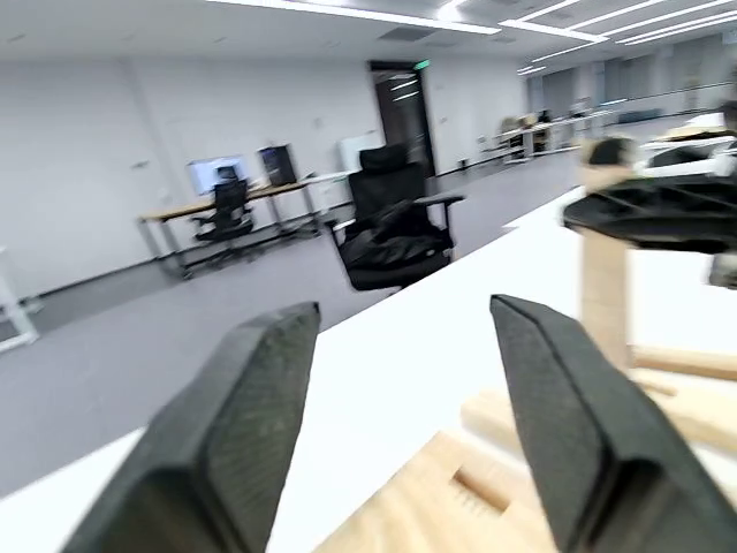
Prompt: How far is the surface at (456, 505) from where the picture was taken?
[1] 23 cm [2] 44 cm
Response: [1] 23 cm

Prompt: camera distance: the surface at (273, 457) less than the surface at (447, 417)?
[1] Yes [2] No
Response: [1] Yes

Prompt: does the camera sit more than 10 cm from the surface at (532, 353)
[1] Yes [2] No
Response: [2] No

